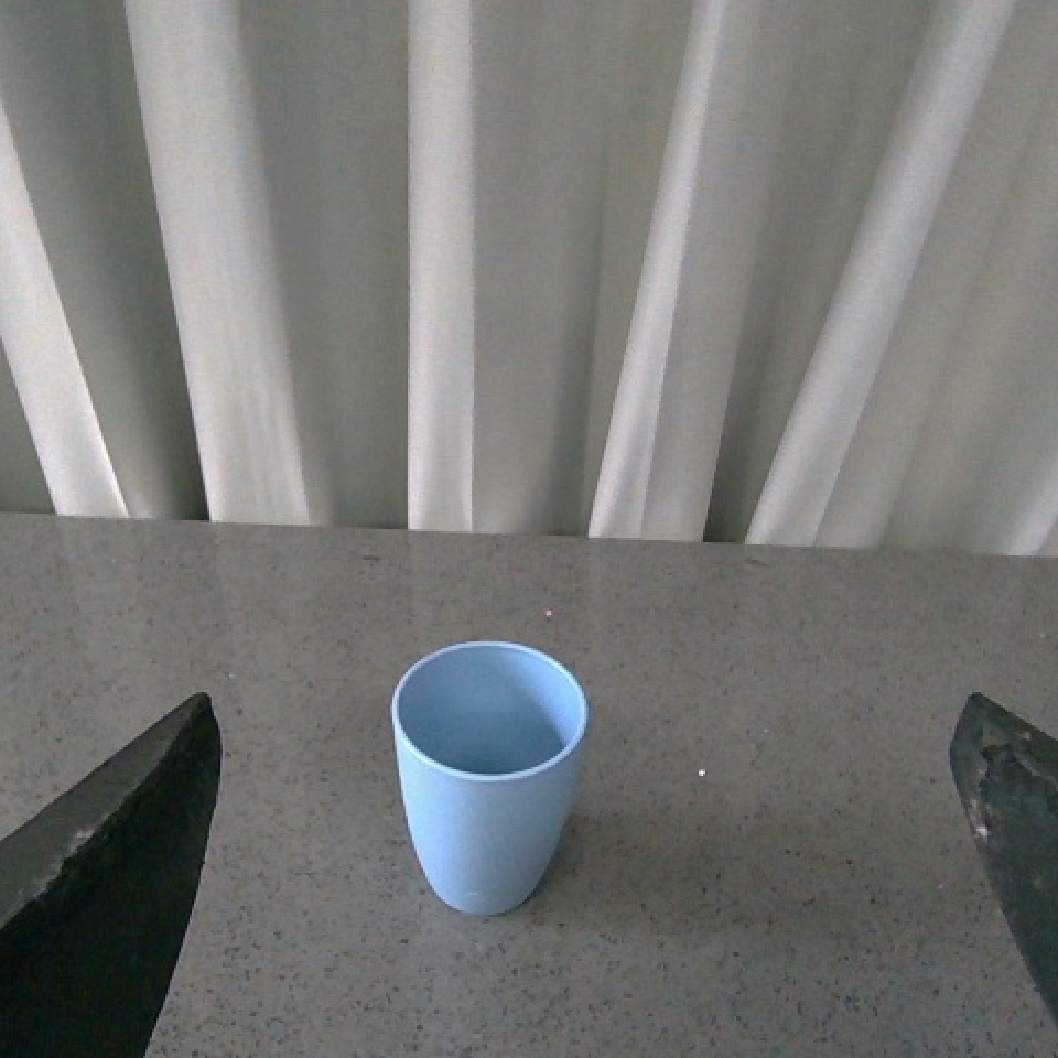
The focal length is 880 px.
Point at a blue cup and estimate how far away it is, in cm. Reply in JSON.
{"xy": [488, 715], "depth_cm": 40.0}
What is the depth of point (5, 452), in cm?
68.1
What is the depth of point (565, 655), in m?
0.544
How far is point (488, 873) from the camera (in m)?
0.361
